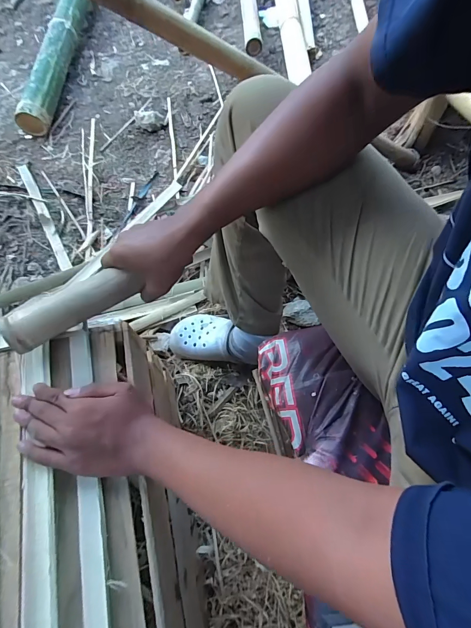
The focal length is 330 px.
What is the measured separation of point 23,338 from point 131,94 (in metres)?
1.089

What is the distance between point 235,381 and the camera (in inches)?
29.80

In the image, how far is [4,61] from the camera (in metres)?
1.244

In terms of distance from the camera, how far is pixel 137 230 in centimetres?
41.6

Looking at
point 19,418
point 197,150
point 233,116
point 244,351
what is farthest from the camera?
point 197,150

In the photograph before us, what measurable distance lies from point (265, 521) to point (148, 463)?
15.2 centimetres

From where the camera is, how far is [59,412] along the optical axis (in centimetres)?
37.1

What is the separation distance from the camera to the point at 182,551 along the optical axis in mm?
555

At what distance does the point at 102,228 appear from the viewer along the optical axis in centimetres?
94.2

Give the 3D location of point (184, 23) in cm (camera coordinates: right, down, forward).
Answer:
(-9.0, -52.1, 61.6)

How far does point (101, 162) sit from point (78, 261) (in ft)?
1.167

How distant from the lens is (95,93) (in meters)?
1.176

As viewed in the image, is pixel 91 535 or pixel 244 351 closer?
pixel 91 535

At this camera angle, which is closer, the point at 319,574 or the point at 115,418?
the point at 319,574

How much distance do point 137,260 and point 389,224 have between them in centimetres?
31.2

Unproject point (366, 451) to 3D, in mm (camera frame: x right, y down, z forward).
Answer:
(189, 199, 453)

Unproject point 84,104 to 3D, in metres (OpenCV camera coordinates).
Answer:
(-0.506, -0.701, 1.161)

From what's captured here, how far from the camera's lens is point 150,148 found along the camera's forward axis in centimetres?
106.9

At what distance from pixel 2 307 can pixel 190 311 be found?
46.7 centimetres

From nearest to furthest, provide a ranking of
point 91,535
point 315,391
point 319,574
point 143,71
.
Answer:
point 319,574, point 91,535, point 315,391, point 143,71

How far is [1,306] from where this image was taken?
2.771ft

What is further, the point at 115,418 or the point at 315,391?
the point at 315,391

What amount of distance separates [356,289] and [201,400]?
0.453 metres
